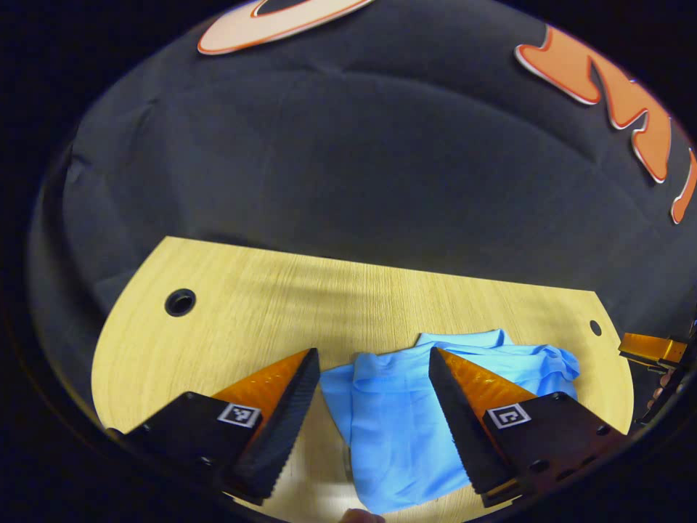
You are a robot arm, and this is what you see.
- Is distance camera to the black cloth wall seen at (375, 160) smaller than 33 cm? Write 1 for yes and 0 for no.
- 1
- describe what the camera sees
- A gripper with two black and orange fingers is over a crumpled blue cloth on a light wooden table, with a dark fabric backdrop carrying orange lettering behind it.
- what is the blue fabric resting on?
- The blue fabric is on the wooden table.
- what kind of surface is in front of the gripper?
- Light wood-grain tabletop
